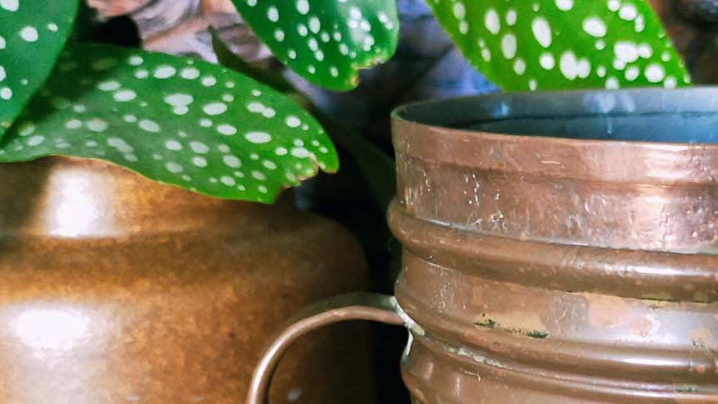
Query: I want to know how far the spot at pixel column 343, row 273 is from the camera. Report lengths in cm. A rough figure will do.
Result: 45cm
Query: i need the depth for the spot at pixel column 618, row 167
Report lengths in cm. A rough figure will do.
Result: 32cm
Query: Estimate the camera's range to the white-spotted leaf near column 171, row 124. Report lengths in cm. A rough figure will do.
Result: 40cm
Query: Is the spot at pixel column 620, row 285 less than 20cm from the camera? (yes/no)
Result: no
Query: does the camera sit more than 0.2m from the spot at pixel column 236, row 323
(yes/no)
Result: yes
